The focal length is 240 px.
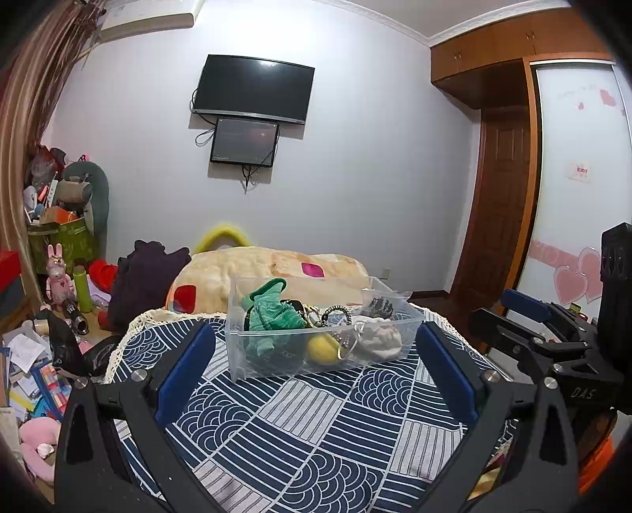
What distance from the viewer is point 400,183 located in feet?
5.864

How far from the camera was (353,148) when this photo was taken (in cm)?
159.1

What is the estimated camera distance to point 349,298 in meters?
0.452

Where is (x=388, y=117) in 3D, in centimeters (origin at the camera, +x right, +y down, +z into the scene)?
(54.9, -105.2, 158.5)

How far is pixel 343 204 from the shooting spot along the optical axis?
67.16 inches

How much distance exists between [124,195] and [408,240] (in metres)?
2.225

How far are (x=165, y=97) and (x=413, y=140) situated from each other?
186.7 centimetres

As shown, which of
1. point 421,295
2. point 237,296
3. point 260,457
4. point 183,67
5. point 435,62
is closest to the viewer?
point 260,457

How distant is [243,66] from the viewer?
44.79 inches

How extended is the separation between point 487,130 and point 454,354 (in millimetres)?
2618

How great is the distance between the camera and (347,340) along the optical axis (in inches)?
10.74

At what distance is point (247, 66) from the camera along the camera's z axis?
44.95 inches

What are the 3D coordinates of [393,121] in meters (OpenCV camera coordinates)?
(0.594, -1.029, 1.606)

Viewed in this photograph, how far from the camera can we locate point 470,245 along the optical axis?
6.615 feet

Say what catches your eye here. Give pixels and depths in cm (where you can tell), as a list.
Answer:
- wooden door (498, 205): 167.9 cm
- dark garment (146, 276): 61.7 cm
- clear plastic bin (277, 357)
- pale cloth (377, 339): 28.9 cm
- blue-and-white patterned cloth (300, 426): 20.3 cm
- beige blanket (269, 264): 81.6 cm

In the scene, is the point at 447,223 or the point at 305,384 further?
the point at 447,223

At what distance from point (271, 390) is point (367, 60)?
80.74 inches

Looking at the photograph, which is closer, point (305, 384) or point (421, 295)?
point (305, 384)
